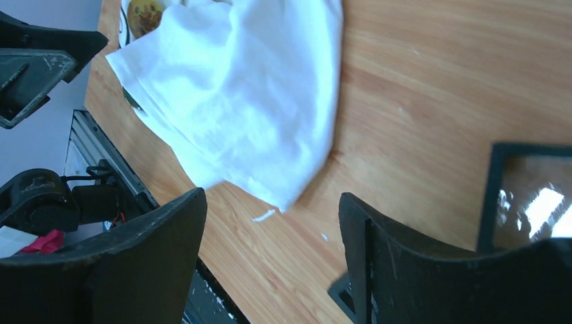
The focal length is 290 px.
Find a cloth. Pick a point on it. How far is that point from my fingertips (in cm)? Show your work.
Where the fingertips would meet: pixel (271, 195), depth ~ 14.9 cm
Cloth: pixel (229, 75), depth ~ 22.3 cm
Forward = object depth - fingertip depth = 22.3 - 14.9 = 7.4 cm
Right of the fingertips ~ -3.5 cm
Down from the fingertips ~ -8.3 cm
Straight-line distance = sqrt(forward**2 + right**2 + down**2) = sqrt(7.4**2 + (-3.5)**2 + (-8.3)**2) = 11.7 cm
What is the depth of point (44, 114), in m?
0.627
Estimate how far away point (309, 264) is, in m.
0.258
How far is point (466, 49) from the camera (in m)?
0.182
